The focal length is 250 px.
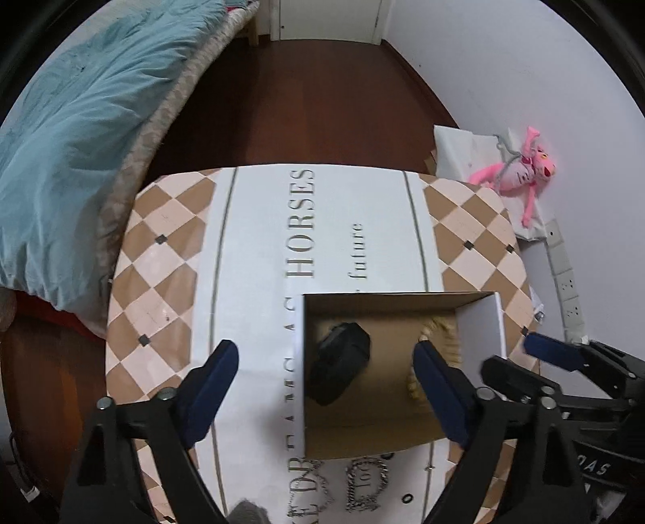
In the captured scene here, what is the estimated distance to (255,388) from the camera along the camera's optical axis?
212 millimetres

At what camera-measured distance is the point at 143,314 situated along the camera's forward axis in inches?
8.72

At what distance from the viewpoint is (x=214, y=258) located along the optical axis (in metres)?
0.250

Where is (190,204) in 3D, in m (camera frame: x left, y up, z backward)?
(0.167, 0.088, -0.269)

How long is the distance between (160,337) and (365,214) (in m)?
0.271

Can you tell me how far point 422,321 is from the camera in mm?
244

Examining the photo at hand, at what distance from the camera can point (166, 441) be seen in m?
0.048

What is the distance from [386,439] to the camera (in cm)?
16.4

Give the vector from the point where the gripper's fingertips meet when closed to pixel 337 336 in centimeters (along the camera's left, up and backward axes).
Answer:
(-1.1, -1.6, -6.5)

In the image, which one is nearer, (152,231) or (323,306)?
(323,306)

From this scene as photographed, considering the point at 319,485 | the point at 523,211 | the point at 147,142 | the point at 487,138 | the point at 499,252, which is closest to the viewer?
the point at 319,485

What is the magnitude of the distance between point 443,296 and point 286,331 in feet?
0.485

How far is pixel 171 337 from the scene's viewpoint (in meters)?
0.218

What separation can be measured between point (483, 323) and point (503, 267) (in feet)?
0.448

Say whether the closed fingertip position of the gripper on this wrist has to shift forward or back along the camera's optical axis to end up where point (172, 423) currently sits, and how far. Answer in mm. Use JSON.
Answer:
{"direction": "back", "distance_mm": 75}

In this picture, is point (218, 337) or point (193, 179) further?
point (193, 179)

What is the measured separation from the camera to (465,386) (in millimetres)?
75

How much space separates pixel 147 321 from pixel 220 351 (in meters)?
0.193

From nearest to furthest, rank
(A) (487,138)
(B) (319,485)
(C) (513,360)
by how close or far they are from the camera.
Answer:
(B) (319,485) → (C) (513,360) → (A) (487,138)

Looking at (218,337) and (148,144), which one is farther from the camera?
(148,144)

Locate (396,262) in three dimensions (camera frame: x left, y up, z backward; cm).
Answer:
(-8.1, 1.3, -26.6)

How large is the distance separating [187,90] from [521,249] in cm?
118.5

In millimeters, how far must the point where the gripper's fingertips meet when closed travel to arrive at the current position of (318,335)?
104

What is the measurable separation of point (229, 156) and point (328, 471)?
3.356ft

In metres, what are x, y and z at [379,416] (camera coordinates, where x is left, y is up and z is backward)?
(-0.055, -0.141, -0.211)

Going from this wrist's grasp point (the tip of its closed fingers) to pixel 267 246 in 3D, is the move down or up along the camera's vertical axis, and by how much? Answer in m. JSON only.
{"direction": "up", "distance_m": 0.065}

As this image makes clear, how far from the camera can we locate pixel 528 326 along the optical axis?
25.3cm
